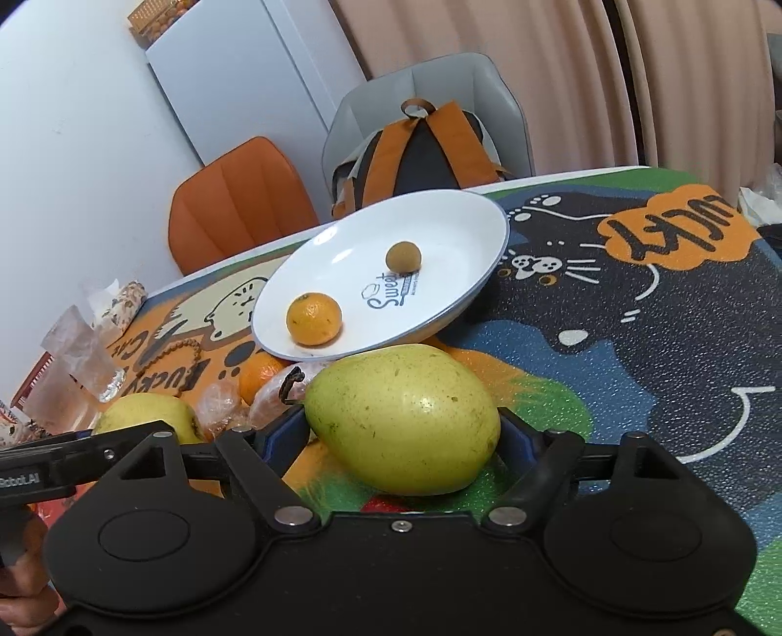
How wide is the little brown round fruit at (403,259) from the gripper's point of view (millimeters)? Side to side, the width of the little brown round fruit at (403,259) is about 28 mm.
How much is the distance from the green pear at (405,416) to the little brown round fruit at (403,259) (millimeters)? distance from the green pear at (405,416) to the little brown round fruit at (403,259) is roughly 188 mm
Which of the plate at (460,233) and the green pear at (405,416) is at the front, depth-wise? Between the plate at (460,233) and the green pear at (405,416), the one more in the foreground is the green pear.
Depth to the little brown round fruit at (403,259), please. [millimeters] The camera is separated from the little brown round fruit at (403,259) by 282 mm.
